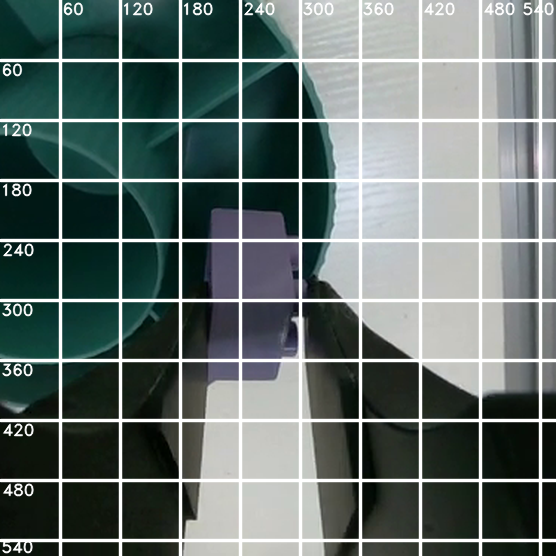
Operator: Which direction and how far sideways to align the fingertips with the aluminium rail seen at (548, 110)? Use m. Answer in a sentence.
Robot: It comes to 0.135 m right.
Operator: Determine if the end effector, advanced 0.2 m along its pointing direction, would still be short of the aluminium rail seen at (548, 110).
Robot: No.
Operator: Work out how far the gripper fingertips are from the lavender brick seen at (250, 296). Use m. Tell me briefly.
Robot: Around 0.015 m to the lavender brick seen at (250, 296).
